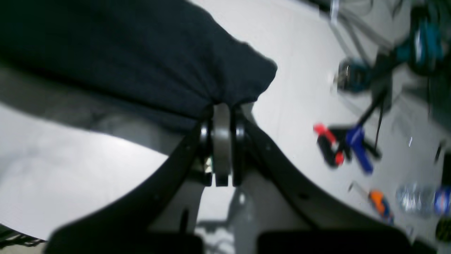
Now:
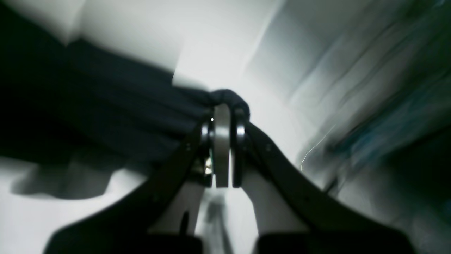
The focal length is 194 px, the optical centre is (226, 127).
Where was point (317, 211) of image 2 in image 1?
on the gripper
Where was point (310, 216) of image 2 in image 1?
on the gripper
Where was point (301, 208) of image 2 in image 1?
on the gripper
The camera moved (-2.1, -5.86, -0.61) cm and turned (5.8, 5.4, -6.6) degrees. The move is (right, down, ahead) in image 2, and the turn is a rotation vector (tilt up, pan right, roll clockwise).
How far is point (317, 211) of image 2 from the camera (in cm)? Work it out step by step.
Same point in image 1: it moves with the camera, so can't triangulate
Estimated depth ≈ 5.2 cm
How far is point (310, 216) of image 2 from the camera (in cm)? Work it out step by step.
Same point in image 1: it moves with the camera, so can't triangulate
Estimated depth ≈ 5.0 cm
